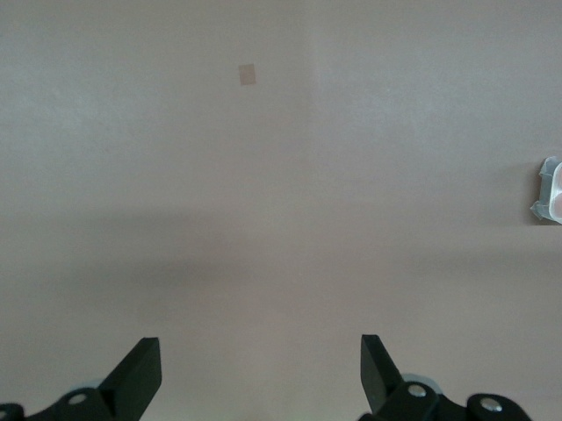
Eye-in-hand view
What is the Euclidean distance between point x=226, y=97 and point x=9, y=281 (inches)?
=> It's about 19.1 in.
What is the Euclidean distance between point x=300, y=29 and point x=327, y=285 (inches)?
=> It's about 16.1 in.
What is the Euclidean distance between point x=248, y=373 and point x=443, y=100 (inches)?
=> It's about 22.4 in.
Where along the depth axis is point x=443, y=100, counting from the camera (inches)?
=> Roughly 20.8 in.
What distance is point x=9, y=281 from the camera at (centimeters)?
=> Around 57.6 cm.
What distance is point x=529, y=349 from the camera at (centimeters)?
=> It's about 61.1 cm away.
